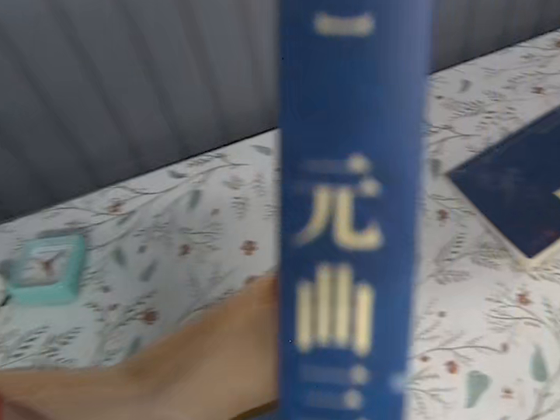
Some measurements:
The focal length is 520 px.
Suppose the lens faces south horizontally: is the book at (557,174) more to the west or east of the image centre?
West

If this photo were cropped to just its right half, would most of the book survive the crop?
Yes

